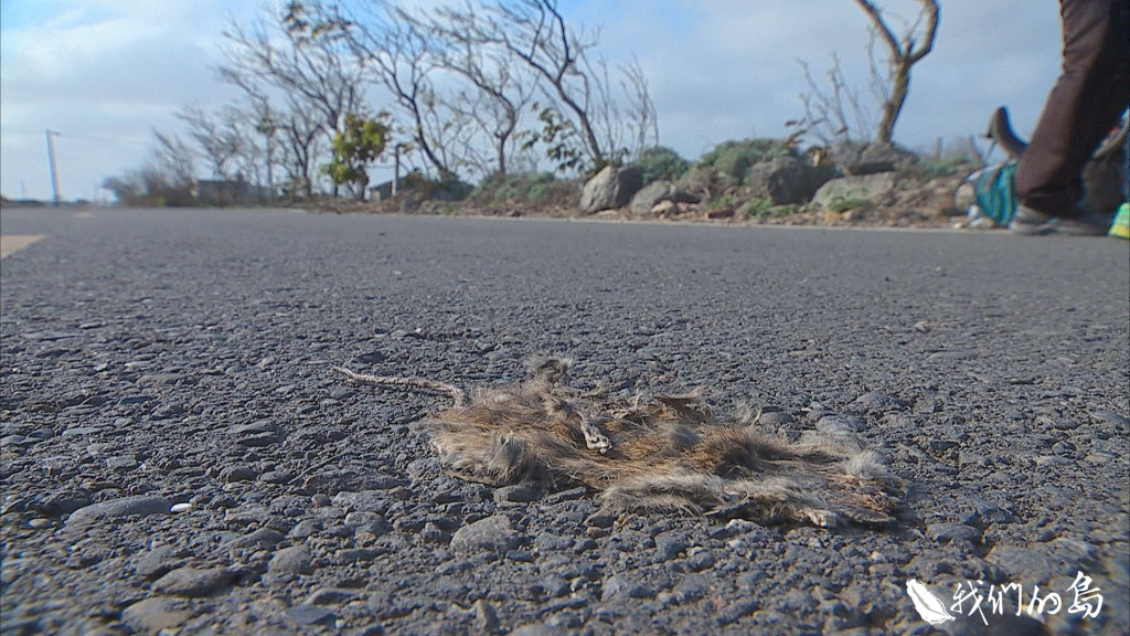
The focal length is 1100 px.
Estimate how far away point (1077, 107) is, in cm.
228.0
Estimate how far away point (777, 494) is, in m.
0.713
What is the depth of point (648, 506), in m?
0.710
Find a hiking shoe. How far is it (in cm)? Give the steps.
Pixel: (1056, 224)
Endpoints: (1010, 222), (1109, 225)
Size in pixels = sqrt((1109 - 1010)**2 + (225 - 222)**2) = 99 px
Actual size ~ 26.2 cm
Distance from the camera = focal length * actual size / size in pixels = 1100 * 26.2 / 99 = 291.1 cm
